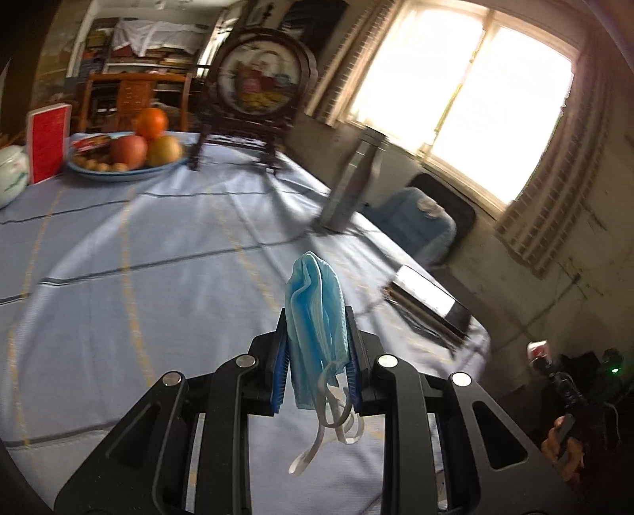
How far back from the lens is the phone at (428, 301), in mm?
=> 371mm
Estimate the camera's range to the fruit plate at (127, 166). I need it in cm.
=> 33.5cm
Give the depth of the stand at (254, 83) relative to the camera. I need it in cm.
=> 45.0cm
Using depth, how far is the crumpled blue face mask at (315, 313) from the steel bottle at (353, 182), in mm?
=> 374mm
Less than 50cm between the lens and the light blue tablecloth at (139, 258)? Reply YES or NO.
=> YES
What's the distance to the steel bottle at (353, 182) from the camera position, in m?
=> 0.433m
